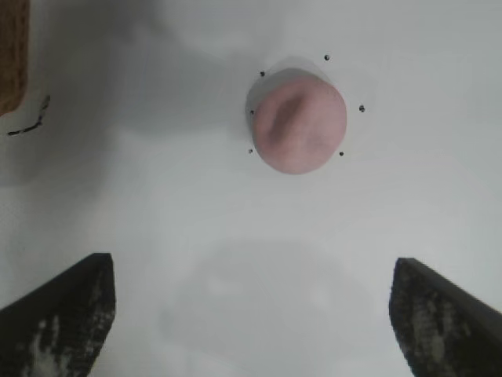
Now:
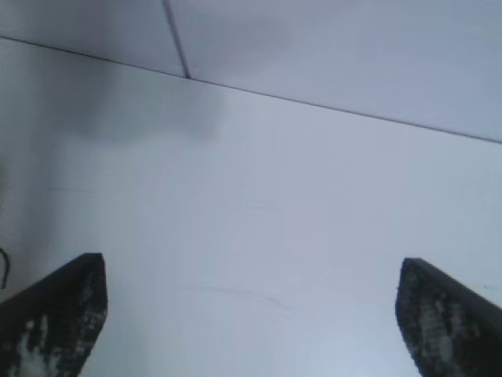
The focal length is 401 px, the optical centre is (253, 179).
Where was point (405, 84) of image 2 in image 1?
out of view
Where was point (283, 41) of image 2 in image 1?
out of view
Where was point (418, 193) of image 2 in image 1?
out of view
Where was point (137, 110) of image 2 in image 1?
out of view
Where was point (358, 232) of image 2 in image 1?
out of view
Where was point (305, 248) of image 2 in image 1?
out of view
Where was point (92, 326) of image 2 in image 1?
on the gripper
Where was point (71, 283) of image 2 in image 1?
on the gripper
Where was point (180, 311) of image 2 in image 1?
out of view
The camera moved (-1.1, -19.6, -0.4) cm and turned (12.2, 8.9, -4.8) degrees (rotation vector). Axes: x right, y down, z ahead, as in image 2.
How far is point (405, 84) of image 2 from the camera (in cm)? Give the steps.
Same point in image 1: out of view, so can't triangulate
Depth ≈ 28.7 cm
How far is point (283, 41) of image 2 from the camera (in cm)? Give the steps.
Same point in image 1: out of view, so can't triangulate
Depth ≈ 25.8 cm
